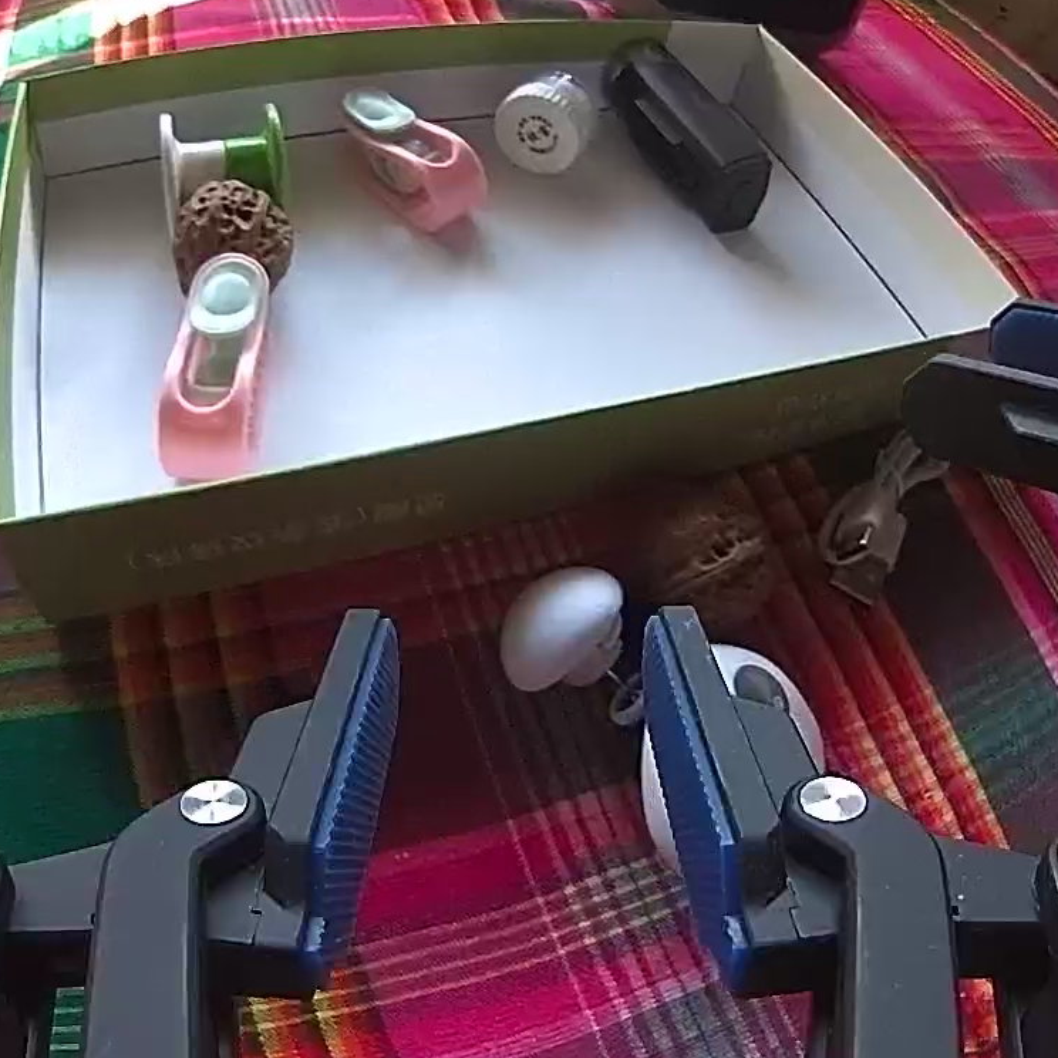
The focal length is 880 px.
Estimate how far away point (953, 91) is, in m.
0.367
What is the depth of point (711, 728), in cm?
9.0
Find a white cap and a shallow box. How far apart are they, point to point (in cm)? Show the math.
White cap: pixel (546, 124), depth ≈ 24.1 cm
Shallow box: pixel (376, 541), depth ≈ 16.2 cm
Difference in the image plane ≈ 11.2 cm
Depth difference = 24.1 - 16.2 = 7.9 cm
Straight-line distance = √(difference in the image plane² + depth difference²) = √(11.2² + 7.9²) = 13.7 cm
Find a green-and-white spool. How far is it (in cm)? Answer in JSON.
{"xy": [219, 147], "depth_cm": 20.4}
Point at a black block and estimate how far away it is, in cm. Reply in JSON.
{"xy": [688, 132], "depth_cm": 24.3}
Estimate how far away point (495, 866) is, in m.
0.137
